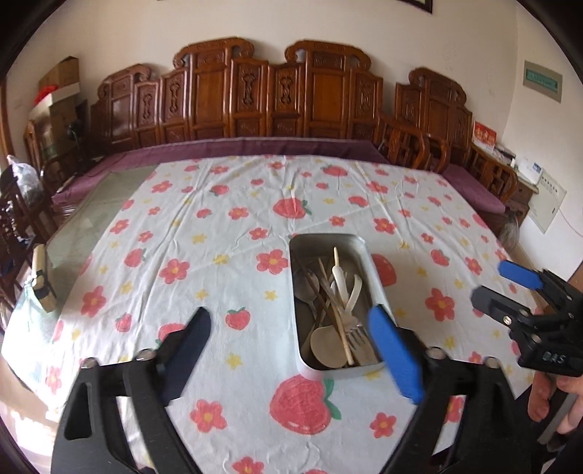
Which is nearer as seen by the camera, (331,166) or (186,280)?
(186,280)

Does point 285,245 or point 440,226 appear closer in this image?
point 285,245

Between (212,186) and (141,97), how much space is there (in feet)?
4.057

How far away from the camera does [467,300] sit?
322mm

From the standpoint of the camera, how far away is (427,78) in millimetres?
951

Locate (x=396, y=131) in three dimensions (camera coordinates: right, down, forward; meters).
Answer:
(0.538, -0.596, 0.941)

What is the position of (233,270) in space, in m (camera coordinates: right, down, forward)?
(-0.093, 0.036, 0.357)

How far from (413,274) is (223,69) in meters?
1.402

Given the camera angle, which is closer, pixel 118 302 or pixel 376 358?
pixel 376 358

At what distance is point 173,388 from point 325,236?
1.025 ft

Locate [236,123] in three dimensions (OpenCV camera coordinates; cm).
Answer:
(-32.4, -74.3, 116.0)

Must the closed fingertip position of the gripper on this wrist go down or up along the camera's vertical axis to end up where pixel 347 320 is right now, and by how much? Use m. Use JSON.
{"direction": "down", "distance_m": 0.059}

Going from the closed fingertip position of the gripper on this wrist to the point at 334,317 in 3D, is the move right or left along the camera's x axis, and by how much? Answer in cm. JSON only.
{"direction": "right", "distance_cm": 5.7}

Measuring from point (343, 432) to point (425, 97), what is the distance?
1.699m

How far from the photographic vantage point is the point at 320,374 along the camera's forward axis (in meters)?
0.210

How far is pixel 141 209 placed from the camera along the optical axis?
0.472m

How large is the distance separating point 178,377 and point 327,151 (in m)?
1.139

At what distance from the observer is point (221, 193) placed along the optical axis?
521mm

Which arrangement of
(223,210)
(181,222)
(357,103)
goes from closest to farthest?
(181,222) < (223,210) < (357,103)

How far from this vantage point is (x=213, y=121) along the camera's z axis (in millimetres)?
1145

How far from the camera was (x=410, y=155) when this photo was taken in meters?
0.873

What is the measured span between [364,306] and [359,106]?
1.271 meters

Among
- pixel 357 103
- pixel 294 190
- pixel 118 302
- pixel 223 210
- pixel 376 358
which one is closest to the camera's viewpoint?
pixel 376 358

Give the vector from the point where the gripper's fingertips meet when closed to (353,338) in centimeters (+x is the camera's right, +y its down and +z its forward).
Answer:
(8.1, 8.1, 13.5)

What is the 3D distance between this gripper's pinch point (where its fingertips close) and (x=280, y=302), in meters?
0.194

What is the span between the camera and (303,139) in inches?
46.00

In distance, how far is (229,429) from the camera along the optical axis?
0.612ft
